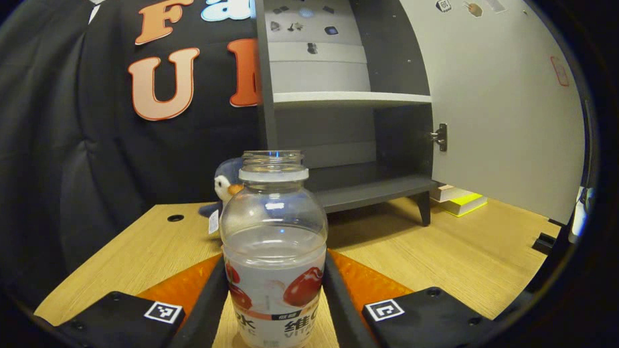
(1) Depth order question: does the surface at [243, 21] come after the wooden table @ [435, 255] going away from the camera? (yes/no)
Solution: Yes
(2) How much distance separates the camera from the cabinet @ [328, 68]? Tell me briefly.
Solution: That's 0.587 m.
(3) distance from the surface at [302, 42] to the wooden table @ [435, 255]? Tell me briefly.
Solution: I get 0.727 m.
